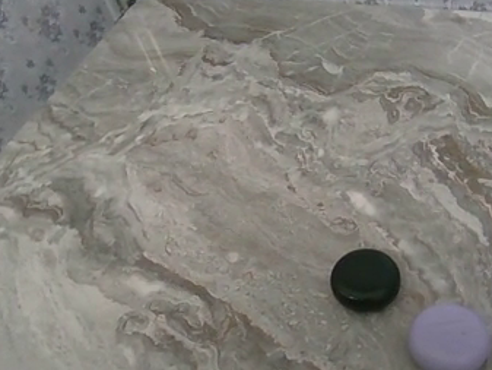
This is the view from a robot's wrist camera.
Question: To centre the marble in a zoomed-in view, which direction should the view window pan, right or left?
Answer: Left.

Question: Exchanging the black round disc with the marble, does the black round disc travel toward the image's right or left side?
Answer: Left.

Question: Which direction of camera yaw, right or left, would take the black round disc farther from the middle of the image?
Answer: Left.

